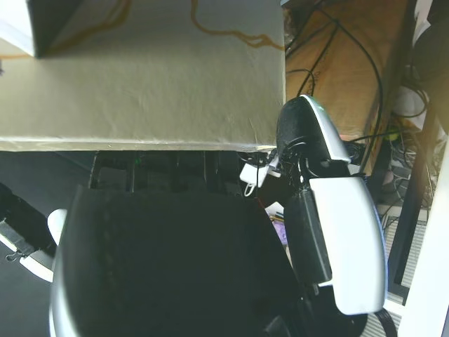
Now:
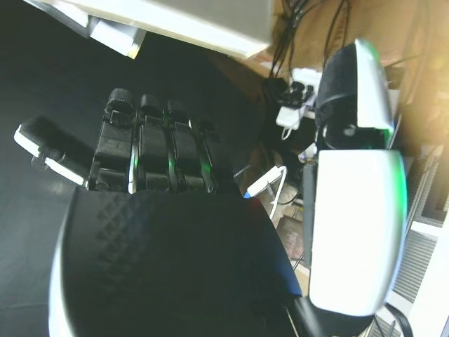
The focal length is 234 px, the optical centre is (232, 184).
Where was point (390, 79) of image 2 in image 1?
[352, 153]
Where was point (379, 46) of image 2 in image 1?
[341, 121]
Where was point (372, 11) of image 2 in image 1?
[336, 87]
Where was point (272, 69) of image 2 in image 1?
hidden
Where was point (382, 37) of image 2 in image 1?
[345, 112]
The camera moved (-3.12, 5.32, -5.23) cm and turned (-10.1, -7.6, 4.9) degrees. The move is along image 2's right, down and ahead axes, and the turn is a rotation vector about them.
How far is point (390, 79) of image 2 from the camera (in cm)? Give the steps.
Same point in image 1: (352, 153)
Lens distortion: too large to triangulate
Estimated depth ~ 50.5 cm
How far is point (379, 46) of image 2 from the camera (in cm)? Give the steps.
Same point in image 1: (341, 121)
Lens distortion: too large to triangulate
Estimated depth ~ 51.2 cm
